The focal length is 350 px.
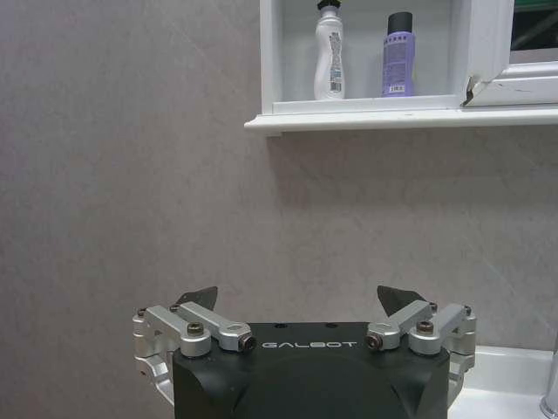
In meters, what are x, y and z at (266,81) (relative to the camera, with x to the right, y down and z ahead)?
(-0.022, -0.190, 0.490)

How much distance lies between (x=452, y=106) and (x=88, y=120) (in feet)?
2.081

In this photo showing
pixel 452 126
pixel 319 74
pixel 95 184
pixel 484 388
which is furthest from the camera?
pixel 95 184

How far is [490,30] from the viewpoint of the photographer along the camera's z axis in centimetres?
41.1

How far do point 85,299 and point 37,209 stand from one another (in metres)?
0.213

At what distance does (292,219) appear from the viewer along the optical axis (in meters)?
0.610

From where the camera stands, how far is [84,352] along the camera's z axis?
0.736 metres

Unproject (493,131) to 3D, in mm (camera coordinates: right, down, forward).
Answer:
(328, -128, 525)

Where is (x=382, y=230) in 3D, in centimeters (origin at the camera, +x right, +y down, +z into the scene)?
(17.2, 2.9, 58.2)

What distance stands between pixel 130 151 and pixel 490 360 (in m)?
0.731

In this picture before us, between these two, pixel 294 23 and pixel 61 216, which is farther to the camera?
pixel 61 216

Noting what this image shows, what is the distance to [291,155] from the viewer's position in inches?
23.35

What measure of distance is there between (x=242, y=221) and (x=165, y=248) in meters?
0.170

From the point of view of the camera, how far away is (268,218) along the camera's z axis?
61.8 centimetres

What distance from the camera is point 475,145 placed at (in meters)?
0.533

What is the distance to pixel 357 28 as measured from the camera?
1.796ft

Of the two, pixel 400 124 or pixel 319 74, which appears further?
pixel 319 74

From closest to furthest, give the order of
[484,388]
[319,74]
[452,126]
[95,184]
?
[452,126], [319,74], [484,388], [95,184]

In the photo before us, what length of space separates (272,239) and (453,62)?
400 millimetres

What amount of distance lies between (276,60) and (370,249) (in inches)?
13.51

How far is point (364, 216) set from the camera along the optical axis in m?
0.584

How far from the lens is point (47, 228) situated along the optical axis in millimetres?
706

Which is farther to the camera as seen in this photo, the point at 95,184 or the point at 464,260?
the point at 95,184
